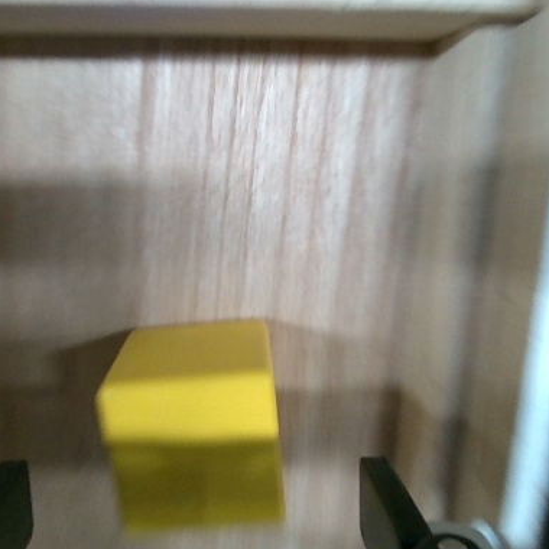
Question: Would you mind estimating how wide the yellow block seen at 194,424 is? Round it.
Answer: Around 5 centimetres, I'd say.

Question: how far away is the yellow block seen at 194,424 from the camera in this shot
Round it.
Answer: Approximately 15 centimetres.

